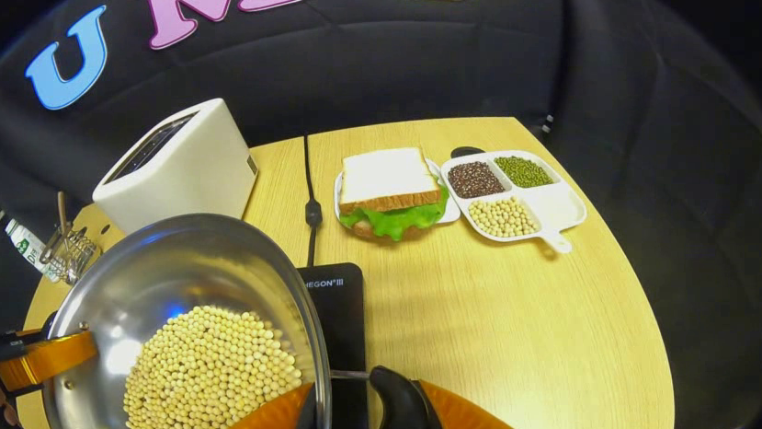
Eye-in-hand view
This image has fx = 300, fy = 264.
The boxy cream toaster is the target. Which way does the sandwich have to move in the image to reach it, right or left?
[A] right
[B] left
[B] left
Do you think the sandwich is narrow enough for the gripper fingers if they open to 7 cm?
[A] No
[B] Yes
[A] No
